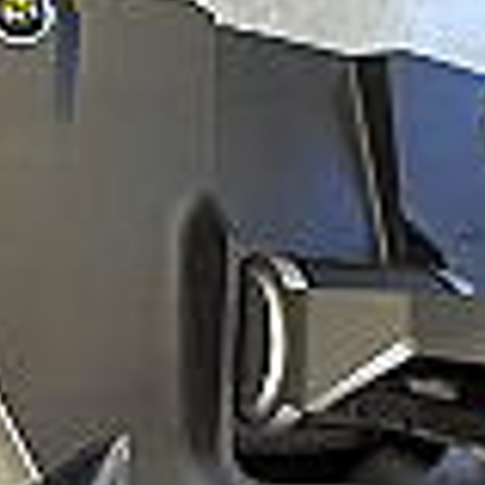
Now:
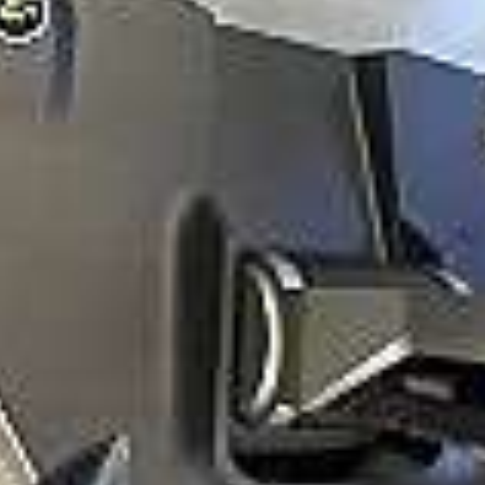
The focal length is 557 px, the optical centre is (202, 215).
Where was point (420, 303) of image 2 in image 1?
[424, 304]
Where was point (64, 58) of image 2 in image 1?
[67, 59]
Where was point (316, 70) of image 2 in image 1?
[316, 71]
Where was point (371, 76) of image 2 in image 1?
[371, 77]
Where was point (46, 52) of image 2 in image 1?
[49, 52]
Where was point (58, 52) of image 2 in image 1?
[61, 52]
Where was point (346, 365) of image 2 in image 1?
[352, 365]
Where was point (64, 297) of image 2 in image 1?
[68, 298]
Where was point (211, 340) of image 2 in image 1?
[216, 341]
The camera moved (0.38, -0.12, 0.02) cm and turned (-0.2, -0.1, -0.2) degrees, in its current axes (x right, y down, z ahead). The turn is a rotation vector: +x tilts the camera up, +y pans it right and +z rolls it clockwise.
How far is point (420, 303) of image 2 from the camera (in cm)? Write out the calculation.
Match in image 1: (424, 304)
Lens distortion: small
With the camera's turn undone = (424, 304) rotated by (0.2, 0.1, 0.2) degrees = (425, 303)
Disparity in x = 425 - 420 = 5 px, too small to triangulate
Depth ≈ 29.7 cm
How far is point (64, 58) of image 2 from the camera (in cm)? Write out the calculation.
Match in image 1: (67, 59)
Lens distortion: small
With the camera's turn undone = (67, 59) rotated by (0.2, 0.1, 0.2) degrees = (68, 56)
Disparity in x = 68 - 64 = 4 px, too small to triangulate
Depth ≈ 44.9 cm
